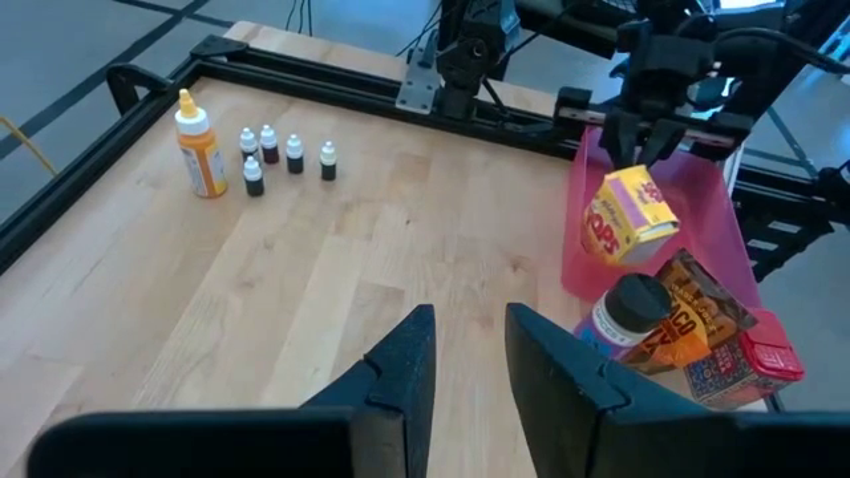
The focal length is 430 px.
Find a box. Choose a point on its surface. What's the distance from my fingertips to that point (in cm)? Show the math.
Where the fingertips would meet: pixel (468, 318), depth ≈ 11.0 cm
Box: pixel (630, 217), depth ≈ 37.9 cm
Forward = object depth − fingertip depth = 37.9 − 11.0 = 26.9 cm
Right of the fingertips ≈ 16.9 cm
Down from the fingertips ≈ -4.2 cm
Straight-line distance = √(forward² + right² + down²) = √(26.9² + 16.9² + (-4.2)²) = 32.0 cm
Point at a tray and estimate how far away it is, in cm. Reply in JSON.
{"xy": [575, 268], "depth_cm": 44.0}
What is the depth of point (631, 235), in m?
0.38
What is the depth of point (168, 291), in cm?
38.7
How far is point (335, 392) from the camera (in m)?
0.06
